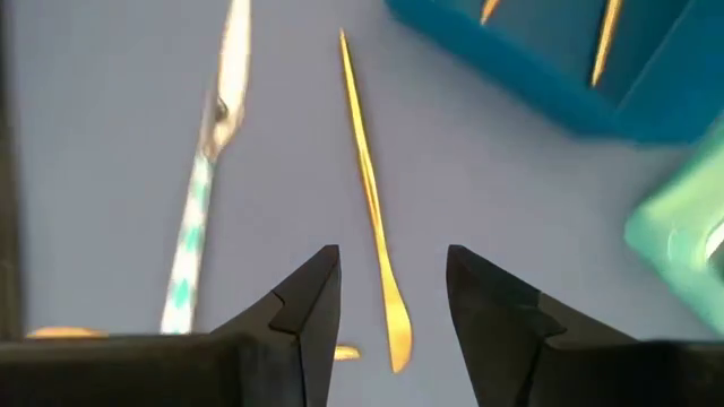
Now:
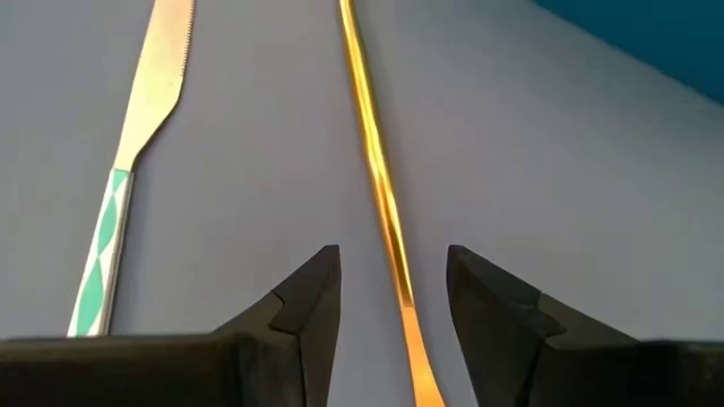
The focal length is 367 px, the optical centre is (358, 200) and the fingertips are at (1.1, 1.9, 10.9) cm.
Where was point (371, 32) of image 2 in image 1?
[360, 66]
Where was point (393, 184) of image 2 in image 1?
[376, 182]
